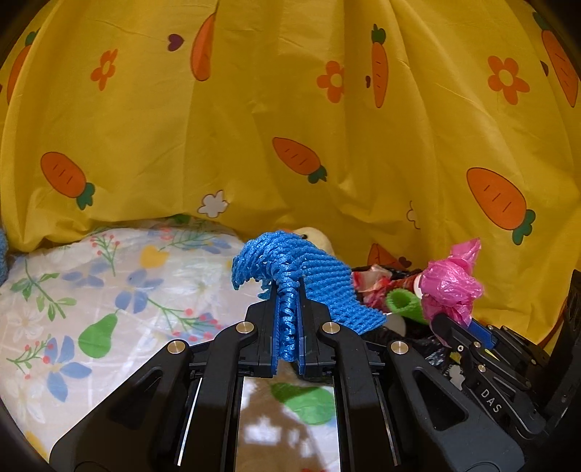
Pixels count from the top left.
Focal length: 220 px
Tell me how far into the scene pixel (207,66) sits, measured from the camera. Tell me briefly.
The camera is 27.1 centimetres from pixel (207,66).

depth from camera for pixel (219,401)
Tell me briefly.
About 4.3 centimetres.

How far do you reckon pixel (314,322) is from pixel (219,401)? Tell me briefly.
Roughly 4.8 centimetres in a straight line.

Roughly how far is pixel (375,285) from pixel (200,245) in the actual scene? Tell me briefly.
That's roughly 33.9 centimetres.

